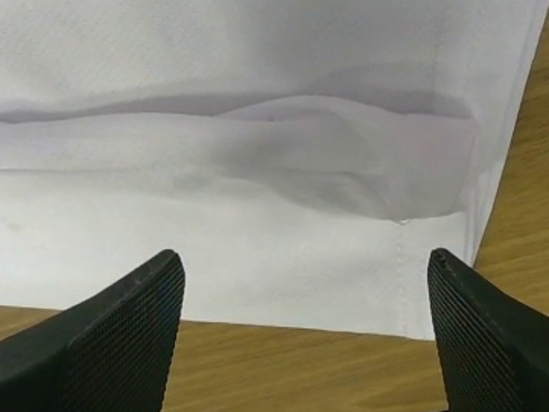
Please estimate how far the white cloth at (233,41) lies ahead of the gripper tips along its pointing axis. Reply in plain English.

Roughly 0.038 m ahead of the tips.

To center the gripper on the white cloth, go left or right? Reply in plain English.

I'd say left.

